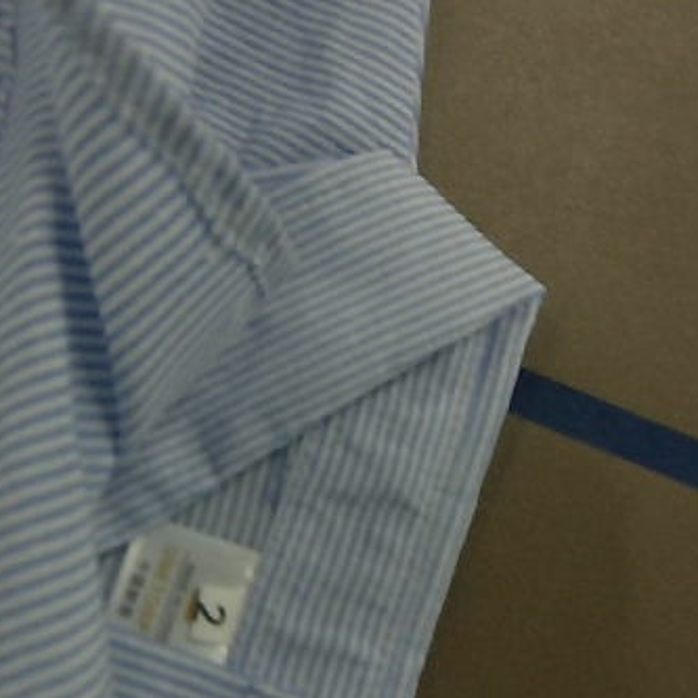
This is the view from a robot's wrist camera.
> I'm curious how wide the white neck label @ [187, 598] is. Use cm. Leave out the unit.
2.4
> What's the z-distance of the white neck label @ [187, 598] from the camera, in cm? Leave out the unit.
17.7
